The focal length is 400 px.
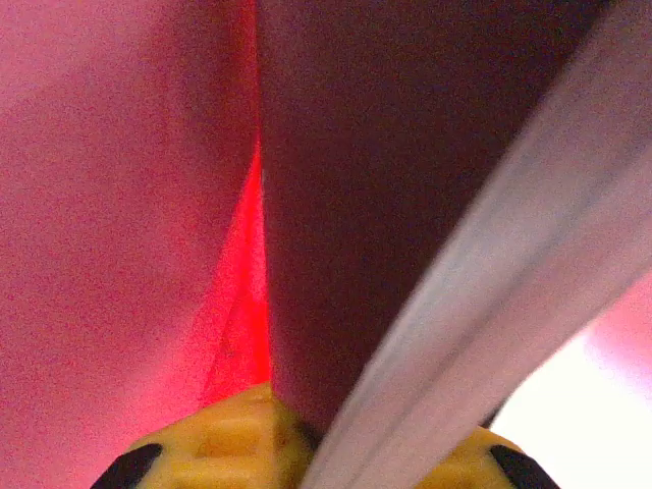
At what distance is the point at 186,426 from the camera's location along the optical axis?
0.069 meters

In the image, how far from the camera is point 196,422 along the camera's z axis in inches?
2.75

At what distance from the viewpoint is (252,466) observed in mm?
58

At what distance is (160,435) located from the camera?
66mm

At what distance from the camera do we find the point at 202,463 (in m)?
0.058

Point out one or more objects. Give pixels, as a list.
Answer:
- white strip (509, 307)

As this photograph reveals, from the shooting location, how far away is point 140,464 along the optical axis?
5.8 centimetres

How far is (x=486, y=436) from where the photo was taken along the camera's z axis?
65 mm
